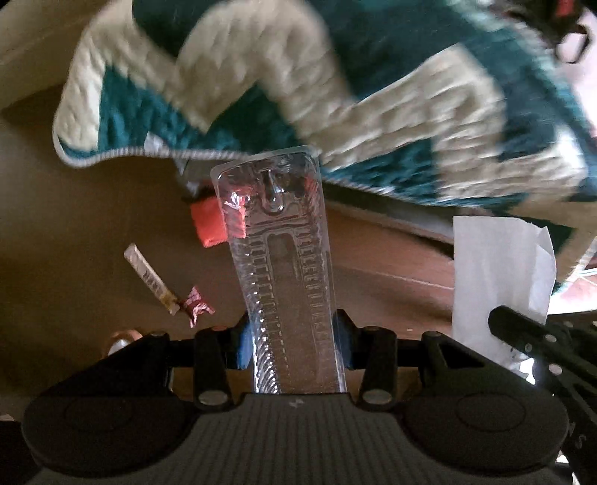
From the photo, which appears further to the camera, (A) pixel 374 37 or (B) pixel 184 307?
(B) pixel 184 307

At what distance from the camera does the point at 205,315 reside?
451 mm

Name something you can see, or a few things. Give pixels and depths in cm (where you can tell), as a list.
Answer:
- teal-and-cream zigzag quilt (336, 93): 18.1 cm
- crumpled red-and-white candy wrapper (196, 304): 44.7 cm
- brown floor (75, 224): 45.6 cm
- small clear wrapper strip (151, 277)
- clear ribbed plastic package (283, 261)

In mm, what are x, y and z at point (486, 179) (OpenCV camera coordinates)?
(191, -69, 228)

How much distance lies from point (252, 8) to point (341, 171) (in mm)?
186

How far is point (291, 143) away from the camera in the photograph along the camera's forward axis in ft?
0.806

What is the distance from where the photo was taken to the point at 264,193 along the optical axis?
0.391 feet

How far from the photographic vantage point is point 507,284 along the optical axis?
0.121m

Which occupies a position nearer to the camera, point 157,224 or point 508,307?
point 508,307

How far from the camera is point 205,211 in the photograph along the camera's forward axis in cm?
47.0

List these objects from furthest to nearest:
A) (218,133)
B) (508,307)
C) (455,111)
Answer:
1. (218,133)
2. (455,111)
3. (508,307)

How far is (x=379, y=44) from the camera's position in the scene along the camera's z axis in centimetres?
14.2

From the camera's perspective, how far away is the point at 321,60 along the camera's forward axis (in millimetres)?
156

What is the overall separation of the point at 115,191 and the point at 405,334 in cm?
63.9

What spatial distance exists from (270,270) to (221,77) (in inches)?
6.27

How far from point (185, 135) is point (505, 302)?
1.041 feet

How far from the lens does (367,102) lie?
183 millimetres

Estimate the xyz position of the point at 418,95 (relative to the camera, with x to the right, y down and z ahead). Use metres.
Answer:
(0.088, -0.110, 0.166)
